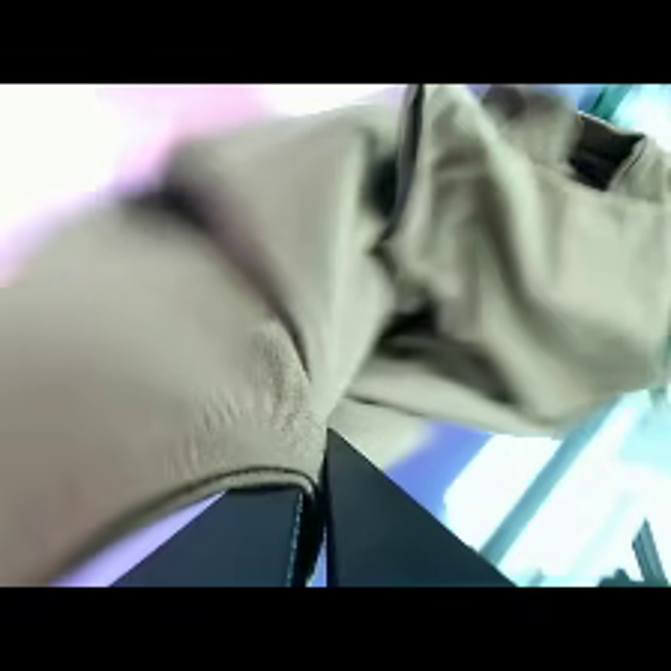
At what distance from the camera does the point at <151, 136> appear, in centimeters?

47.9

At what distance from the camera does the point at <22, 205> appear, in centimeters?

42.1

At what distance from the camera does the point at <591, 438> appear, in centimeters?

84.7

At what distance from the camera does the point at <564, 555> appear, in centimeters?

77.1

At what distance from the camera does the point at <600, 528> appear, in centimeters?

83.4

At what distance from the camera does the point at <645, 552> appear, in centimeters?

87.3

